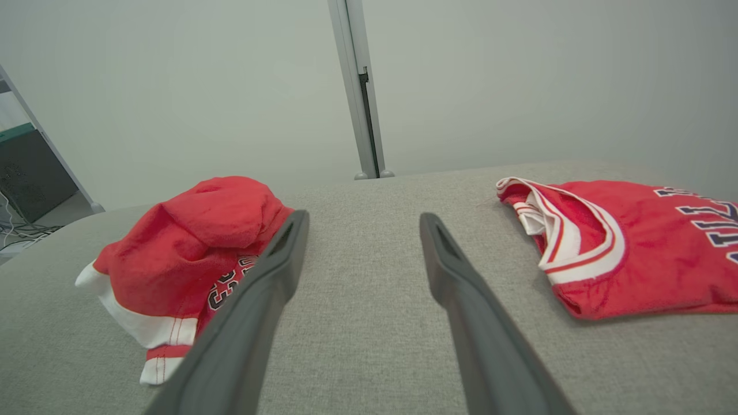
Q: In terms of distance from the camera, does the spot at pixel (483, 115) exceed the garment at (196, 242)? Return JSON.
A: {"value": true}
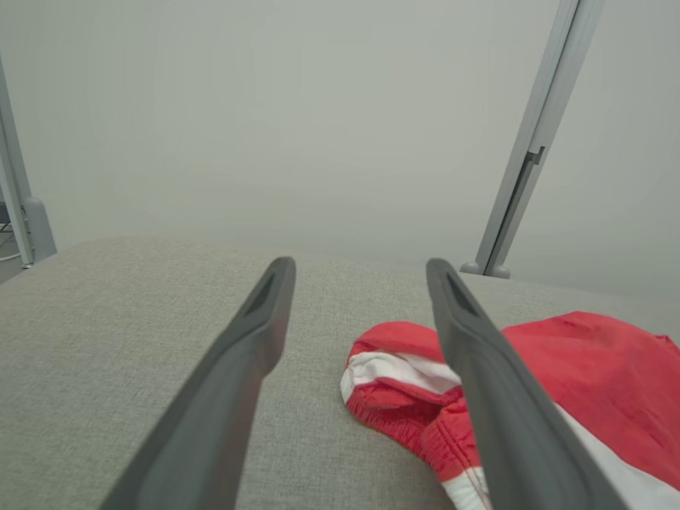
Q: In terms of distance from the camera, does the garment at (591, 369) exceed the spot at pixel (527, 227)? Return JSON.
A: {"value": false}
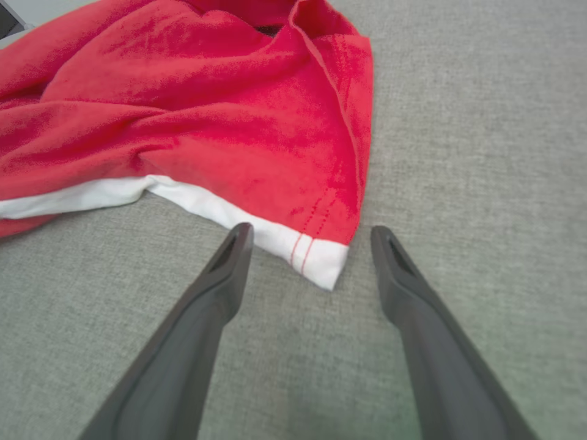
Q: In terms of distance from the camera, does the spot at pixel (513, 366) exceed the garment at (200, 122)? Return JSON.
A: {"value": false}
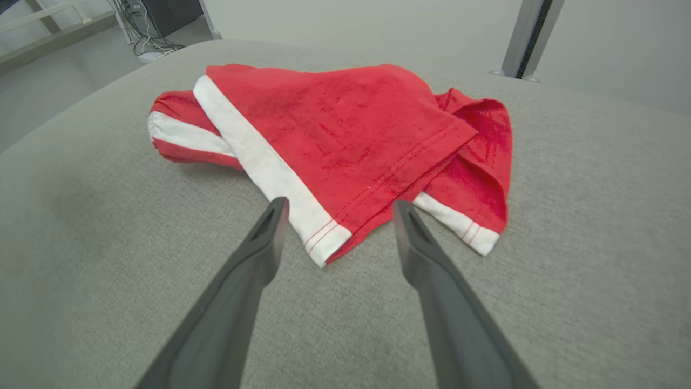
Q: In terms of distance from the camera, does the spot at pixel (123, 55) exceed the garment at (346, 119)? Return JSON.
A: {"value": true}
